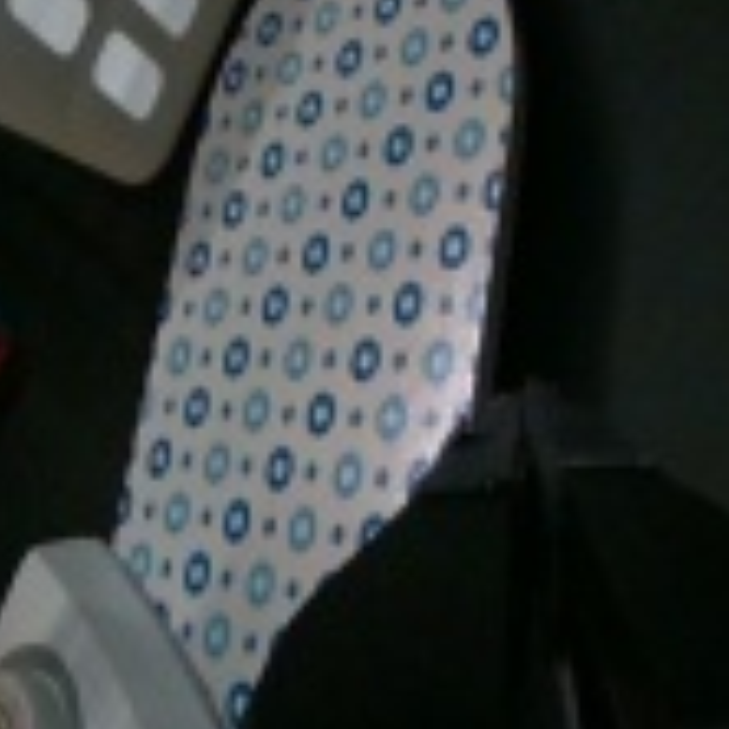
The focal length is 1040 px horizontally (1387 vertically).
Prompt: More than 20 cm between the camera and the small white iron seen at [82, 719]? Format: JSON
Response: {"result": true}

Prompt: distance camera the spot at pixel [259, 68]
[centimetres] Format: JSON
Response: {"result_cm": 32.2}

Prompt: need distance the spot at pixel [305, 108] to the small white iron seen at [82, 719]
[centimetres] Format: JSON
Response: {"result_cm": 13.8}

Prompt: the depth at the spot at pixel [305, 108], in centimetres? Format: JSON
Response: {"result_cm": 30.5}

